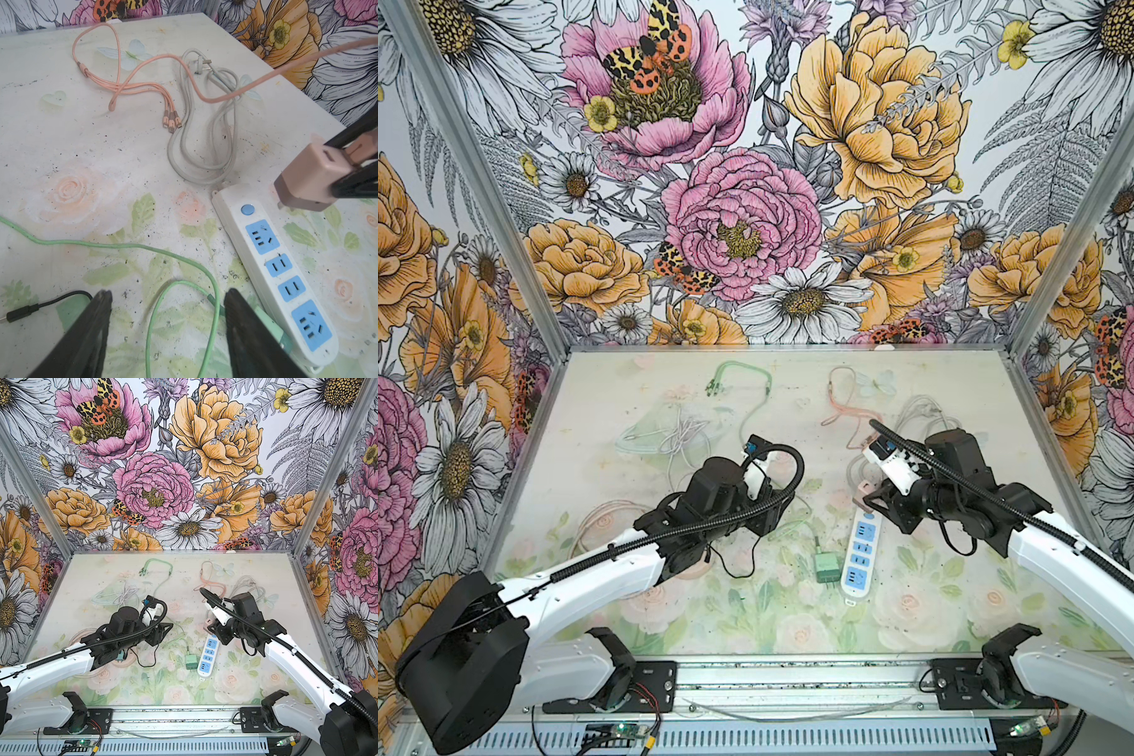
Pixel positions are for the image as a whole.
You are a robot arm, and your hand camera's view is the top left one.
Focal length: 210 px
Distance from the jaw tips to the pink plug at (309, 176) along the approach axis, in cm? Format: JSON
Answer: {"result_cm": 7.7}
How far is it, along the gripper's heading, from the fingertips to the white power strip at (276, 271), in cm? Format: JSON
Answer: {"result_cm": 10.6}
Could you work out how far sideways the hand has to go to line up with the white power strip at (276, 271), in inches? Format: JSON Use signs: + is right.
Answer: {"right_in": 4.8}
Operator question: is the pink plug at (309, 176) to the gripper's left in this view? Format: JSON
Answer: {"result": false}
